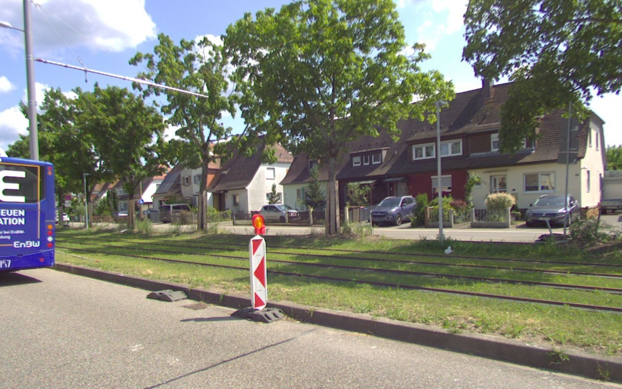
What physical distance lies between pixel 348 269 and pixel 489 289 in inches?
139

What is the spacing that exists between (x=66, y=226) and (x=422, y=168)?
24.7 m

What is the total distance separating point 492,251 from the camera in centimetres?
1212

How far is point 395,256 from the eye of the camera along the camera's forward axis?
1221cm

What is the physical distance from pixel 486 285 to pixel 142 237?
2337 cm

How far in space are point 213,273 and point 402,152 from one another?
24.7m

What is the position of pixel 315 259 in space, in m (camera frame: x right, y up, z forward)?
(0.12, -1.90, 12.44)

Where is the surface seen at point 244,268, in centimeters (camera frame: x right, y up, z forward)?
(-178, -194, 1097)

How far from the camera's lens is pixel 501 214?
21208 mm

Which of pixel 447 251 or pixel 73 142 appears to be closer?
pixel 447 251

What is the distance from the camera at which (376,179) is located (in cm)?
3241

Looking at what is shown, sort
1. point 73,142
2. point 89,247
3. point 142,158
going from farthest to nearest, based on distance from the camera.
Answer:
1. point 73,142
2. point 142,158
3. point 89,247

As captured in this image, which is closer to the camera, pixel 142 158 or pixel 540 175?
pixel 540 175

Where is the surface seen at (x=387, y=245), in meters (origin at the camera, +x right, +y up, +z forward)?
(2.64, -1.71, 14.40)

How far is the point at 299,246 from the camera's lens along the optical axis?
16592mm

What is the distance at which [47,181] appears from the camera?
1009cm

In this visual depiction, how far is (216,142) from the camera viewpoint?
82.7 feet

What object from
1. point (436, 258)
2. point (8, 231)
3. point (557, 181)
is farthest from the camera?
point (557, 181)

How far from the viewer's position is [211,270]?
10.9 meters

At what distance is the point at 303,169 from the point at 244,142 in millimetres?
12958

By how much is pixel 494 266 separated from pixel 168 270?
800cm

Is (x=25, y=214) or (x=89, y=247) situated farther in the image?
(x=89, y=247)

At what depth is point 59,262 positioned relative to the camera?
9.18m
